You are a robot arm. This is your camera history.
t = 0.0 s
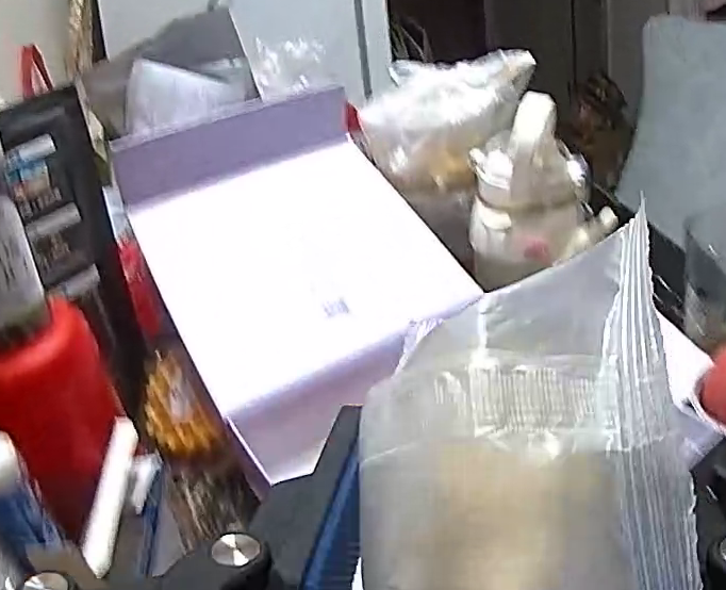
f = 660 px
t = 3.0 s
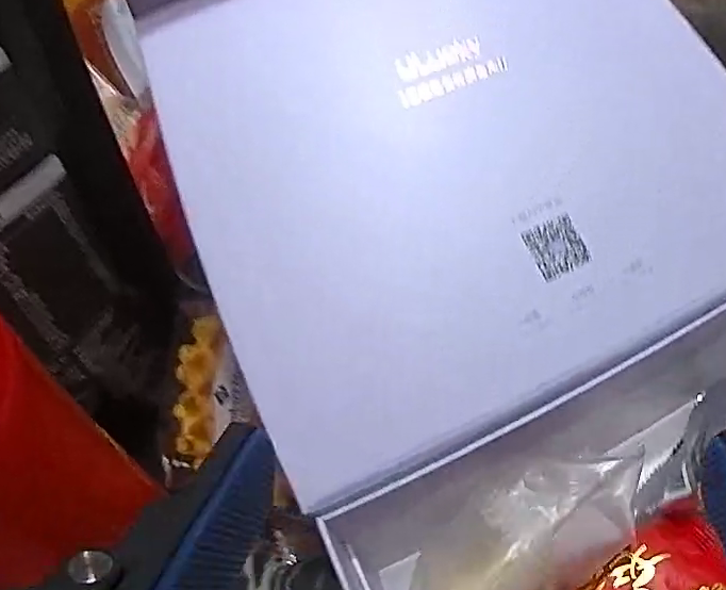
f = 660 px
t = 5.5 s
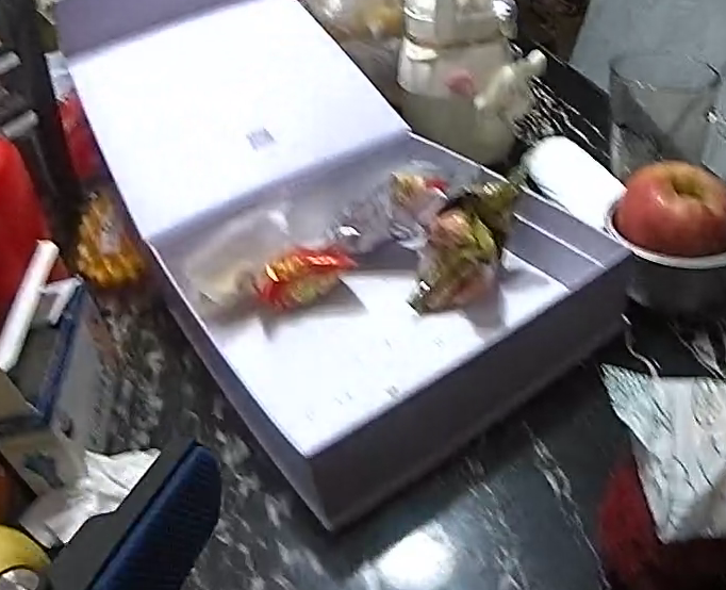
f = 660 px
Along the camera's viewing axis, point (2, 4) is 40.7 cm out.
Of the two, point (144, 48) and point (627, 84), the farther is point (144, 48).
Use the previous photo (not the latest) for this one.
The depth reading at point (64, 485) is 18.0 cm.
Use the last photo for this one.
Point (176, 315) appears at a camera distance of 43.8 cm.
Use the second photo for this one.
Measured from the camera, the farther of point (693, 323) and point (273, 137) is point (273, 137).
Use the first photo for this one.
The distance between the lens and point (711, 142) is 86.6 cm.
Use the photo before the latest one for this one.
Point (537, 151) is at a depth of 22.5 cm.
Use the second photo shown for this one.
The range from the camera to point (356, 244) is 21.9 cm.
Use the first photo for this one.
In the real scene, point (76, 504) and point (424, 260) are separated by 31.8 cm, point to point.
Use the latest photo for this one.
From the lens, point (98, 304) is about 46.9 cm away.
